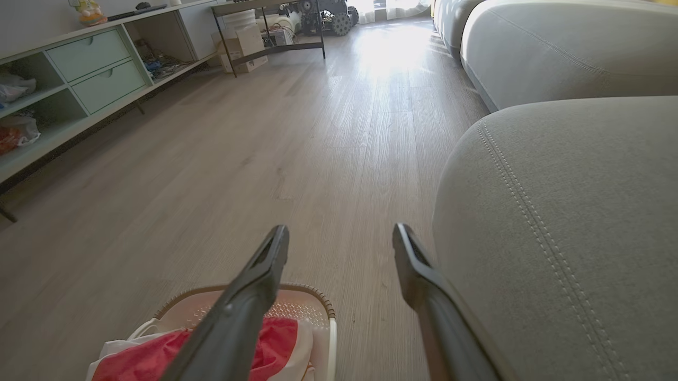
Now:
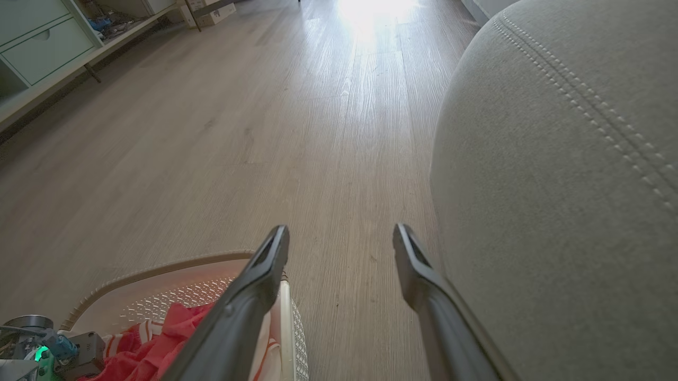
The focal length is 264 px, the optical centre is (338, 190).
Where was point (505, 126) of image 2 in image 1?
[478, 199]
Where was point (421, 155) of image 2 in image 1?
[426, 204]
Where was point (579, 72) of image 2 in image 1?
[516, 175]
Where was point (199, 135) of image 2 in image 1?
[236, 170]
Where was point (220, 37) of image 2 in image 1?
[253, 83]
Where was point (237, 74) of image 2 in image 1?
[269, 119]
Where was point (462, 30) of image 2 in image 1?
[465, 97]
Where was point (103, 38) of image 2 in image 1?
[153, 77]
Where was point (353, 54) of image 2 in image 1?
[371, 111]
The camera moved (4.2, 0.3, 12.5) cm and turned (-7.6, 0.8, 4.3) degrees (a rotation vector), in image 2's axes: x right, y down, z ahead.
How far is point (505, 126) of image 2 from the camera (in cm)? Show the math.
Match in image 1: (478, 199)
Lens distortion: small
Without the rotation = (478, 199) rotated by (7.6, -0.8, -4.3) degrees = (473, 154)
Disparity in x = 473 - 505 = -32 px
Pixels from centre = 473 - 338 = 135 px
Depth = (focal length · move right - pixels from centre · move ahead) / disparity = (264 · 4.2 - 135 · 12.5) / (-32) = (1108.8 - 1687.5) / (-32) = -578.7 / (-32) = 18.1 cm
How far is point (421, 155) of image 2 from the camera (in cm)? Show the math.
Match in image 1: (426, 204)
Lens distortion: small
Without the rotation = (426, 204) rotated by (7.6, -0.8, -4.3) degrees = (422, 162)
Disparity in y = 162 - 155 = 7 px, too small to triangulate
Depth by eye ≈ 59.6 cm
